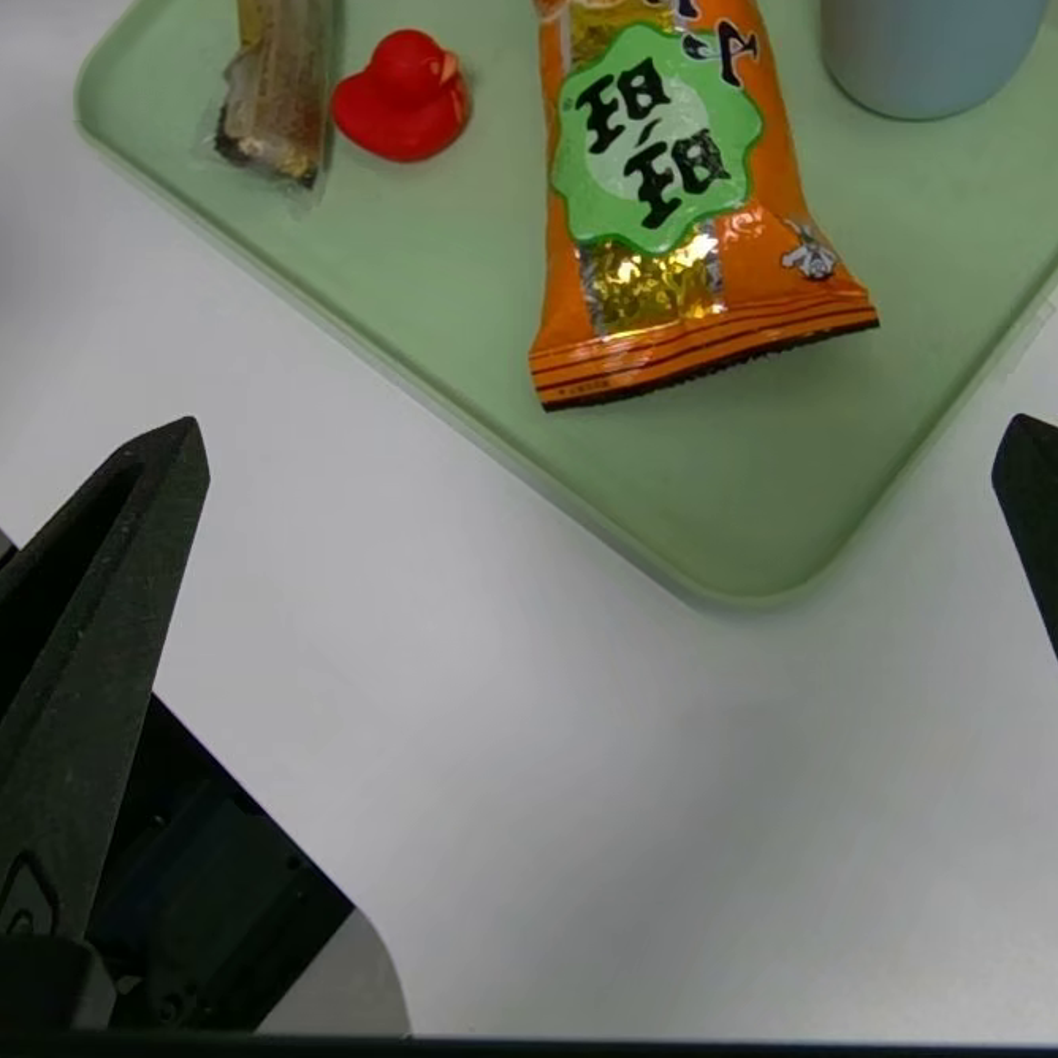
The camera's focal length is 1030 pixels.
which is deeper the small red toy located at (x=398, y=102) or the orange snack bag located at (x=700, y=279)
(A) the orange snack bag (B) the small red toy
(B)
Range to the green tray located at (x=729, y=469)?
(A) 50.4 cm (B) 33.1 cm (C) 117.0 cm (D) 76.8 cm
(B)
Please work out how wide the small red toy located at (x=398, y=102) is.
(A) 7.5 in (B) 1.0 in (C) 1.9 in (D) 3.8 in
(C)
